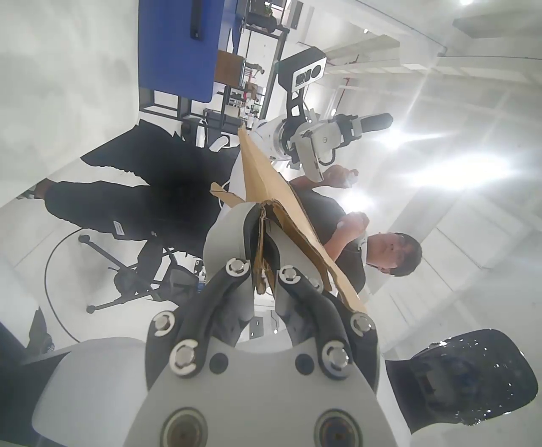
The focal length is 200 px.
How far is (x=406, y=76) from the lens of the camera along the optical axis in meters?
5.167

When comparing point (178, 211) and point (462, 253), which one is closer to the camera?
point (178, 211)

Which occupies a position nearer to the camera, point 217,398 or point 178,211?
point 217,398

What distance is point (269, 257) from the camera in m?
0.113

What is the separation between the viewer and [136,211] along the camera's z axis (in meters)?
0.686

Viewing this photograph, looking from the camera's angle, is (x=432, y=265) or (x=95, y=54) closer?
(x=95, y=54)

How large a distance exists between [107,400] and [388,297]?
5.584 metres

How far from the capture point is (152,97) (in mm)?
1740

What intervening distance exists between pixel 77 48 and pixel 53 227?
48.47 inches

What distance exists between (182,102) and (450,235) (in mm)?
5140

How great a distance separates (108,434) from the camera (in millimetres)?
246

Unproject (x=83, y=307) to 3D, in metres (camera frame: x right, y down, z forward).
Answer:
(-1.326, 0.619, 1.415)

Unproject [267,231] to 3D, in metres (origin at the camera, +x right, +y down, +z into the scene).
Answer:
(0.003, 0.004, 0.118)

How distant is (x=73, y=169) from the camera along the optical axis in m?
1.047

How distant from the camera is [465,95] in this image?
4.147 metres

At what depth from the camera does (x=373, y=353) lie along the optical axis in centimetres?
6.4

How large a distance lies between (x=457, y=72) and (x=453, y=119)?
111.5 centimetres
